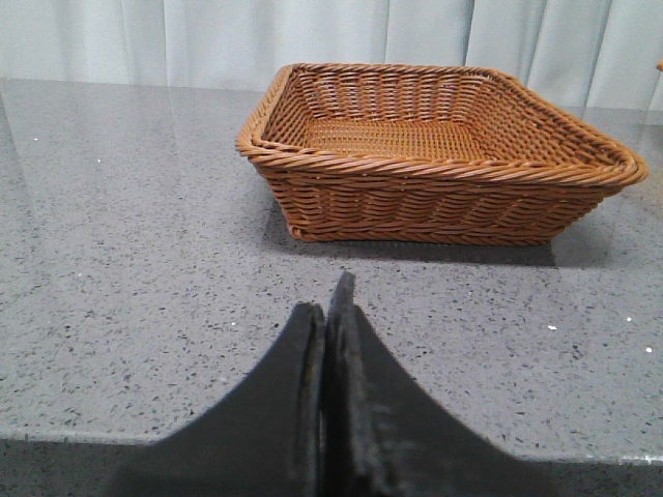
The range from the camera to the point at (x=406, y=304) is 26.9 centimetres.
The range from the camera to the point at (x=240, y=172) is 44.0 centimetres.
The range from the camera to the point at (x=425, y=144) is 50.1 centimetres.
